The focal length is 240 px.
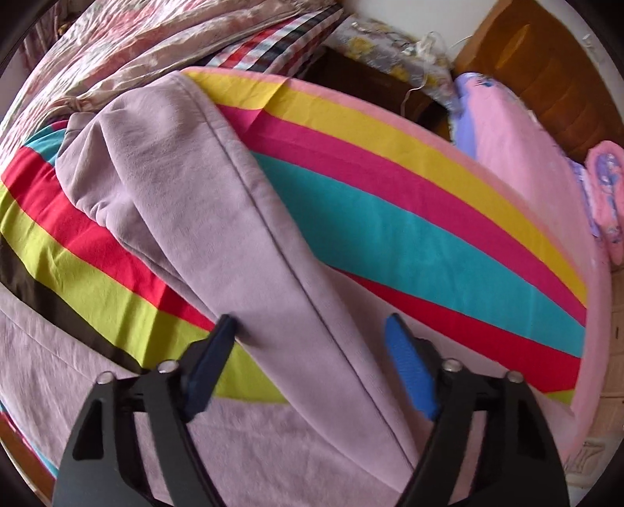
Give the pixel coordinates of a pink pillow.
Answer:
(605, 187)

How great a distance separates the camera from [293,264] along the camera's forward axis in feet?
0.397

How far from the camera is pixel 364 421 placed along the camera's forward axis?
111 millimetres

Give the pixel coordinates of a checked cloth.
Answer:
(273, 39)

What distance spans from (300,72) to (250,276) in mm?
874

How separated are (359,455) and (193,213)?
17.8 centimetres

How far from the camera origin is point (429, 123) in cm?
87.3

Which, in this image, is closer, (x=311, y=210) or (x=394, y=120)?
(x=311, y=210)

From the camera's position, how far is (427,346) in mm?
82

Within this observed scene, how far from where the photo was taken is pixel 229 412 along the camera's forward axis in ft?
0.381

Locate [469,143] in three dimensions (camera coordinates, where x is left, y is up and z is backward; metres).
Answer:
(-0.527, 0.372, -0.606)

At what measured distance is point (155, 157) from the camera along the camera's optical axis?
125mm

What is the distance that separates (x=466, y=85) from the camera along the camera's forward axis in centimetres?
65.1

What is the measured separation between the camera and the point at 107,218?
121 mm

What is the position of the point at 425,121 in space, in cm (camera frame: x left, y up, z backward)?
(-51.9, 60.3, -87.1)

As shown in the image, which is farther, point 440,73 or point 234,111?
point 440,73

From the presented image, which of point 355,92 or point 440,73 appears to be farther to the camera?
point 355,92

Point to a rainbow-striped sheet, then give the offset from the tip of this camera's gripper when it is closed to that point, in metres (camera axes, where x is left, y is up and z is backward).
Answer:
(390,203), offset (-0.065, 0.077, -0.053)

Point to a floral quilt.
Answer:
(109, 51)

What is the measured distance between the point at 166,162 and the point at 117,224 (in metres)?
0.051

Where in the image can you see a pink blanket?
[519,148]

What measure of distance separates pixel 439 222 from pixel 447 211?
0.060 feet
